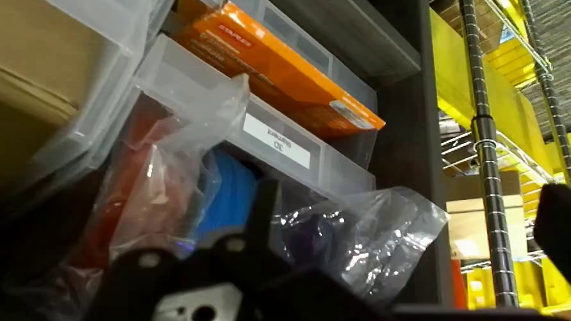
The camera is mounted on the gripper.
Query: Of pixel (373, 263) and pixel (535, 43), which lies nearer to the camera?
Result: Pixel (373, 263) sits closer.
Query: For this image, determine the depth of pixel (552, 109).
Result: Depth: 95.7 cm.
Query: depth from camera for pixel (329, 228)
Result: The depth is 42.6 cm.
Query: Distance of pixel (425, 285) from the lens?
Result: It's about 41.3 cm away.
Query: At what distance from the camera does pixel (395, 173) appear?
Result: 49.9 cm or so.
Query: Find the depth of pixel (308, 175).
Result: It's about 43.1 cm away.
